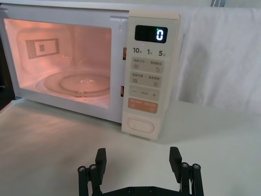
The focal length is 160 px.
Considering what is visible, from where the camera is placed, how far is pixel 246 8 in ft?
1.61

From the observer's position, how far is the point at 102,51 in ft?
2.05

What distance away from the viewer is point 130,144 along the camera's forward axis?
34.0cm

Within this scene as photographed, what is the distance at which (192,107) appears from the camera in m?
0.52

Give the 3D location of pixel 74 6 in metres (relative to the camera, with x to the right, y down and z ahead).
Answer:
(-0.098, -0.163, 0.281)

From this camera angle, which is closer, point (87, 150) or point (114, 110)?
point (87, 150)

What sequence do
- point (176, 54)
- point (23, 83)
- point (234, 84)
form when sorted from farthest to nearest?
point (234, 84), point (23, 83), point (176, 54)

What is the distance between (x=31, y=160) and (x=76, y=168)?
3.27 inches

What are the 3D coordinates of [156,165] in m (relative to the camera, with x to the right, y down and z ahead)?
(0.049, 0.123, 0.296)

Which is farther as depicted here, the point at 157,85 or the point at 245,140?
the point at 245,140

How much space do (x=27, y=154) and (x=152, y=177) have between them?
0.757 ft

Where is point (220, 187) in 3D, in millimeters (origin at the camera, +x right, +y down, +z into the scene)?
(150, 147, 265)

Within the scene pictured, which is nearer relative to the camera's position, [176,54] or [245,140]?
[176,54]

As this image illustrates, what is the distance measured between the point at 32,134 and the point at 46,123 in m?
0.04

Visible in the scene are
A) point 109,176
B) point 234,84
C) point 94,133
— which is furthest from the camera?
point 234,84

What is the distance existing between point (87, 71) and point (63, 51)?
0.416 ft

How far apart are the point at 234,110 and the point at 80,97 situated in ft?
1.79

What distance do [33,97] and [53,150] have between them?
0.21m

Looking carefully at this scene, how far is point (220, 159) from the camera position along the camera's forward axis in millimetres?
323

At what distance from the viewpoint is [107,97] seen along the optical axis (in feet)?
1.39

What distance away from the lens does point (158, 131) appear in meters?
0.33

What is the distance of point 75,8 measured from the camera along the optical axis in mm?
281

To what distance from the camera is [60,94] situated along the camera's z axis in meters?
0.43
